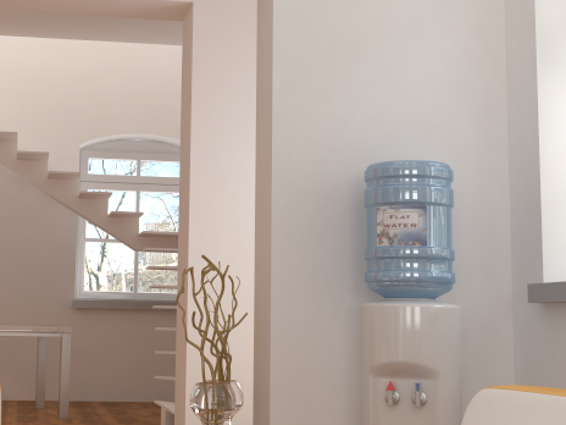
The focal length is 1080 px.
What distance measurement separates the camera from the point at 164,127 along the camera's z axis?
1126 centimetres

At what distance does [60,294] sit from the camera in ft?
35.6

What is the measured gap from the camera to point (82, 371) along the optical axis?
426 inches

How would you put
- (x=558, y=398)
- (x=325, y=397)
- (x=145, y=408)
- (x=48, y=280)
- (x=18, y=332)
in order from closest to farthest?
(x=558, y=398) → (x=325, y=397) → (x=18, y=332) → (x=145, y=408) → (x=48, y=280)

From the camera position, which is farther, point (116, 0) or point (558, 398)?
point (116, 0)

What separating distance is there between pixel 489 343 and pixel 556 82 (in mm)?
1203

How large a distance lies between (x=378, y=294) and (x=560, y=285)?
2.65 ft

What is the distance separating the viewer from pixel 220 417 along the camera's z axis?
4.70 meters

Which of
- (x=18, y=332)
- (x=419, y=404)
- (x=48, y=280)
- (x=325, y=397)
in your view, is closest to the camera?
(x=419, y=404)

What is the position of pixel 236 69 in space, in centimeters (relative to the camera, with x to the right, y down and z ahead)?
(-32, -99, 742)

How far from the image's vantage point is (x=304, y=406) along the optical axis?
4.80 m

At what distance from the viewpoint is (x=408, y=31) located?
5089mm

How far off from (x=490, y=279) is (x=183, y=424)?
9.37ft

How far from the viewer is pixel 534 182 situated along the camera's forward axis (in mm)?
4881

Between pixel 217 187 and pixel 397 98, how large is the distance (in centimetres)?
248

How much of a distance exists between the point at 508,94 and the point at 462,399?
142cm

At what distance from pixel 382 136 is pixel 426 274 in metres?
0.78

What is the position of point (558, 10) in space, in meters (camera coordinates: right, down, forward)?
(1.22, -0.90, 4.94)

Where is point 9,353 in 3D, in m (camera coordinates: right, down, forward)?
(-2.73, 1.41, 10.68)

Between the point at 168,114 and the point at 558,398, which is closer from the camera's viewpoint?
the point at 558,398

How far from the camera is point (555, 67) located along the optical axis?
4.90 m

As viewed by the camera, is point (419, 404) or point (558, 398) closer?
point (558, 398)

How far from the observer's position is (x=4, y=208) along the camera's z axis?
10.8m
